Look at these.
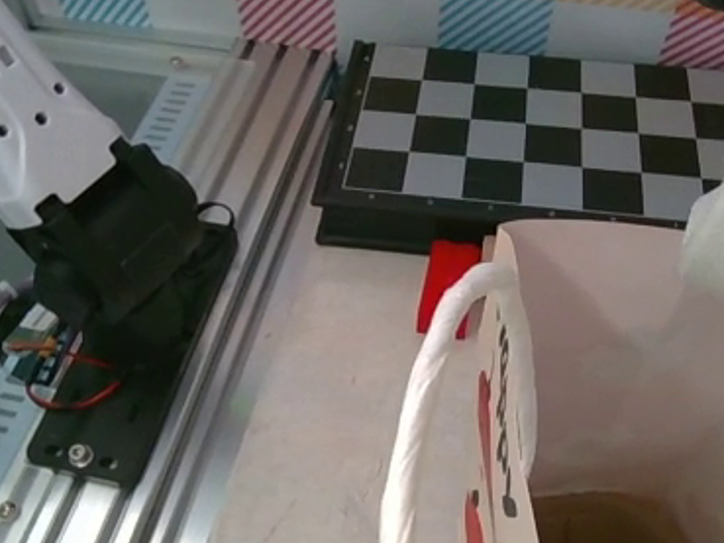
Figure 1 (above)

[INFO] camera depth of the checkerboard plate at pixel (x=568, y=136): 552 mm
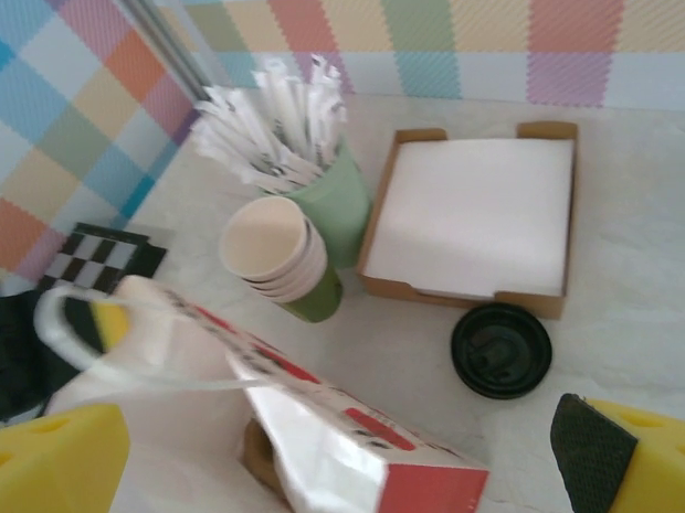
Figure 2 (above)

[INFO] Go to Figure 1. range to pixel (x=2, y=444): 457 mm
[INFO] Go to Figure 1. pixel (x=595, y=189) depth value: 520 mm
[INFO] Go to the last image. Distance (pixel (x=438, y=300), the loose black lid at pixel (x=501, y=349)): 82 mm
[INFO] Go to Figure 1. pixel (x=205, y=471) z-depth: 444 mm
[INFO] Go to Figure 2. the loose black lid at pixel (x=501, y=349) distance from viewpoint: 419 mm
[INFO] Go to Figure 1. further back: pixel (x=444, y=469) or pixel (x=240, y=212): pixel (x=240, y=212)
